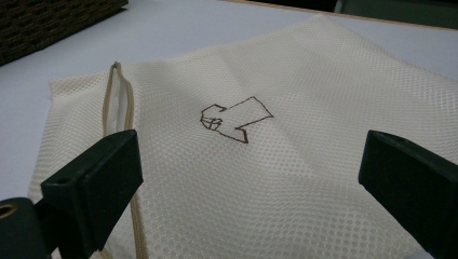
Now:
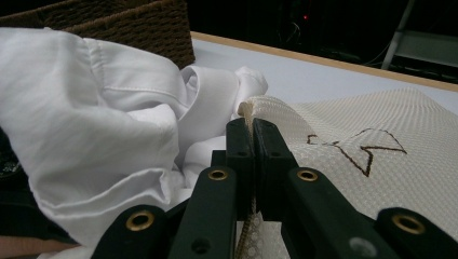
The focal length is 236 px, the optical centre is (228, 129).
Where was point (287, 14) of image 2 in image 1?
out of view
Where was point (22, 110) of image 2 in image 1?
out of view
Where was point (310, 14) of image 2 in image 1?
out of view
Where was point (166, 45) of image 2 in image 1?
out of view
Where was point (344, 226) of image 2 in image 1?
on the gripper
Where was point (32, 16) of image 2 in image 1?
out of view
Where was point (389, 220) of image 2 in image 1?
on the gripper
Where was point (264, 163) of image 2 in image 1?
on the gripper
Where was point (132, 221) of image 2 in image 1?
on the gripper
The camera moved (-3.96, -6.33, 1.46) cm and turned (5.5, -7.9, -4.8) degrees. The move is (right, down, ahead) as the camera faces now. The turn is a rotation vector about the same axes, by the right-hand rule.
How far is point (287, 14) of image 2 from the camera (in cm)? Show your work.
Same point in image 1: out of view, so can't triangulate
Depth by eye ~ 169.8 cm
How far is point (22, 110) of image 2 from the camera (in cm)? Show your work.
Same point in image 1: out of view, so can't triangulate
Depth by eye ~ 10.4 cm
